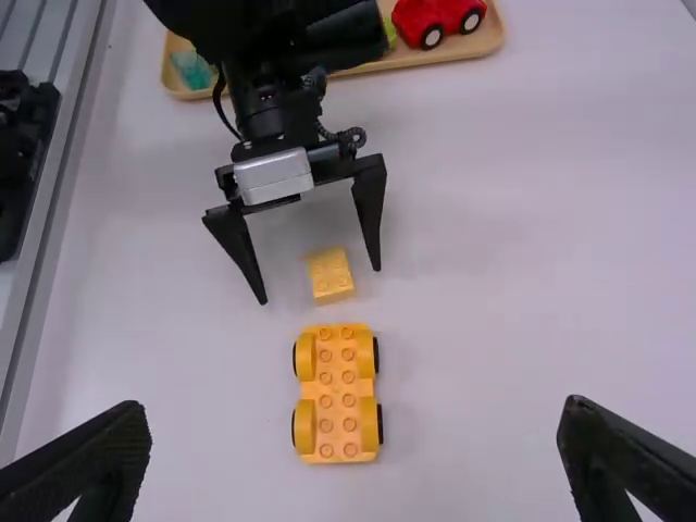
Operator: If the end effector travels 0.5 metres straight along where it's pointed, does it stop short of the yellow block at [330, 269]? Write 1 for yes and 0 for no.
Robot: 0
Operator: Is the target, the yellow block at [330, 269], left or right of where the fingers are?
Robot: Pretty sure it's left.
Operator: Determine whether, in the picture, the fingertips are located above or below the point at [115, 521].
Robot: In the picture, the fingertips are above the point at [115, 521].
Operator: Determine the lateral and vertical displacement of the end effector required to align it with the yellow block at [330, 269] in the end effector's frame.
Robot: It's 0.017 metres left and 0.078 metres down.
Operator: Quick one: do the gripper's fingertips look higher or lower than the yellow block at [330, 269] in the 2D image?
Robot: In the 2D image, the gripper's fingertips appear lower than the yellow block at [330, 269].
